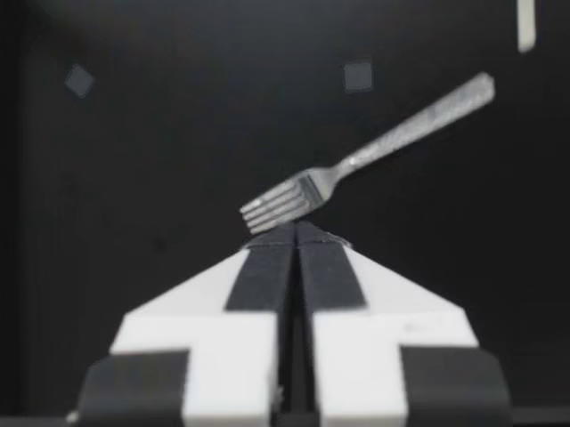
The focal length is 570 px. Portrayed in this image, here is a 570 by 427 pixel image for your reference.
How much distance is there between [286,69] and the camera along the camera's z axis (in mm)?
406

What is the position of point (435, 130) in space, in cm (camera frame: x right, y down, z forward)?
(8.7, -5.3, 37.6)

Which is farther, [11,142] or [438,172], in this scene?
[11,142]

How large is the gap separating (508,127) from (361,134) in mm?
96

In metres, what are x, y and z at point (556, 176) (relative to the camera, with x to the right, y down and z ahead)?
(0.158, -0.021, 0.355)

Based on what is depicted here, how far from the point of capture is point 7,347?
46.7 cm

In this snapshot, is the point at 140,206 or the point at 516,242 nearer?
the point at 516,242

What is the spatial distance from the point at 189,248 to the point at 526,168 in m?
0.243

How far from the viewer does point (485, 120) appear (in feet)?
1.205

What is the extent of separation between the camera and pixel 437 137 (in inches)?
14.80

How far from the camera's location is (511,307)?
14.26 inches

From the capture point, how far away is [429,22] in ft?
1.238

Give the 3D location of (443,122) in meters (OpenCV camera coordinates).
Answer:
(0.093, -0.058, 0.374)

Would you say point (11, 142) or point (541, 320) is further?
point (11, 142)

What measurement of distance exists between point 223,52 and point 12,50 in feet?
0.620

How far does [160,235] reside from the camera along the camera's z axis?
435mm

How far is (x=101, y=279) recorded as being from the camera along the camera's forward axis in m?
0.451

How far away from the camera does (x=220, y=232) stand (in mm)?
420

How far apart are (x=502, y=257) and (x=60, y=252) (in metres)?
0.340

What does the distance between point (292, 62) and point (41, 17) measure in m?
0.224

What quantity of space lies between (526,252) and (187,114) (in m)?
0.258
